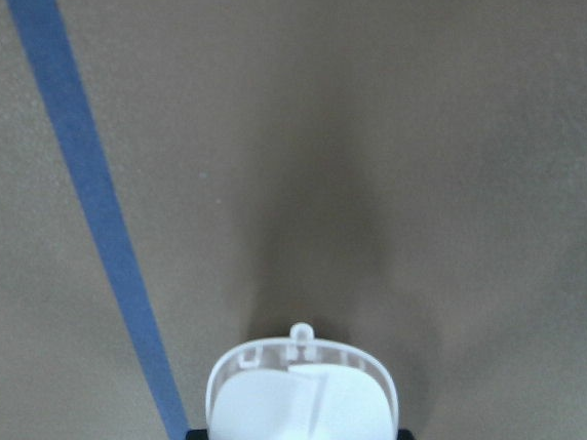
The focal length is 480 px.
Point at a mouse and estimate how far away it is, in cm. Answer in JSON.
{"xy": [299, 404], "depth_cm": 12.9}
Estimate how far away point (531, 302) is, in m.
0.14
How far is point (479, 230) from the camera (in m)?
0.13
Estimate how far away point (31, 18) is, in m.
0.10
